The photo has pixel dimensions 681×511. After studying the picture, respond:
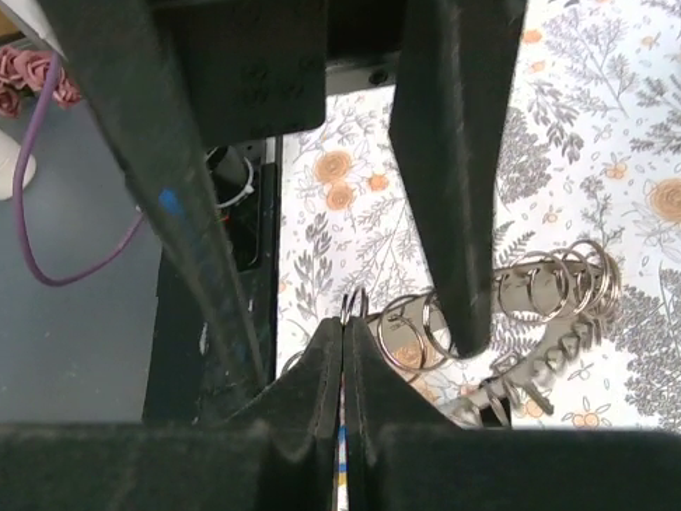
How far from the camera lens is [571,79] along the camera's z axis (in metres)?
0.509

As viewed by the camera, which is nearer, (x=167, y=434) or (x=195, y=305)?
(x=167, y=434)

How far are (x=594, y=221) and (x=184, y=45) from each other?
0.384 metres

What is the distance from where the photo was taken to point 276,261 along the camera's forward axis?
20.65 inches

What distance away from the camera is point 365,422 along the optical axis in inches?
3.08

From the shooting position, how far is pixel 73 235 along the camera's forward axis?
633 mm

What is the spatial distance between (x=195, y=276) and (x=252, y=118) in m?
0.061

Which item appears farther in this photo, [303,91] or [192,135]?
[303,91]

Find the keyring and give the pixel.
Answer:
(547, 286)

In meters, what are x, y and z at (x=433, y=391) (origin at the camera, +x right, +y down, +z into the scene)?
(0.069, 0.101, 0.405)

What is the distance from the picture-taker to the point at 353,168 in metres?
0.541

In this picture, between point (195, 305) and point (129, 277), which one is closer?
point (195, 305)

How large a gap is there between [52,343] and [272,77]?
51.6cm

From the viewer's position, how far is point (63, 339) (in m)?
0.557

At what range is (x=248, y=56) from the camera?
0.137 m

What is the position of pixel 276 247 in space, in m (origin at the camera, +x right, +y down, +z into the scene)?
(-0.061, -0.008, 0.533)

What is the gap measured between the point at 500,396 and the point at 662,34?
0.374 m

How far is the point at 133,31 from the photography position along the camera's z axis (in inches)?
3.80
